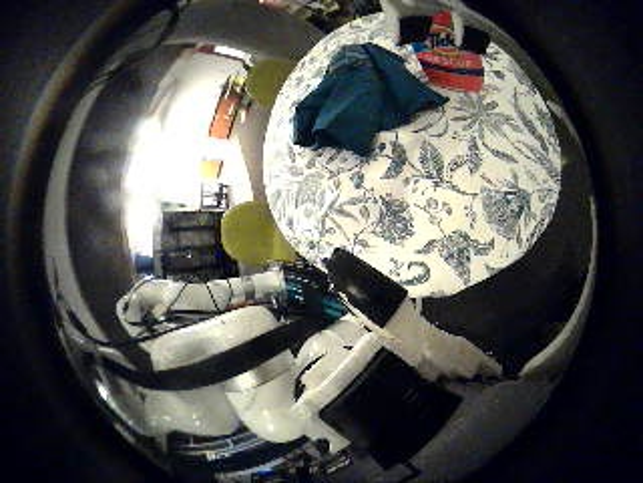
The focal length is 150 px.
Between the surface at <300, 294> and the surface at <262, 258>, the one lying at greater depth is the surface at <262, 258>.
Between the surface at <386, 162> and the surface at <455, 290>, the one lying at greater depth is the surface at <386, 162>.
Between the surface at <370, 109> and the surface at <222, 157>, the one lying at greater depth is the surface at <222, 157>.
In camera coordinates, the surface at <416, 258> has a depth of twenty-two centimetres.
Measured point to point, the surface at <262, 258> and the surface at <222, 157> are four hundred ninety centimetres apart.
Measured in 3D, the distance from the surface at <455, 290> to the surface at <386, 162> is twenty-four centimetres.
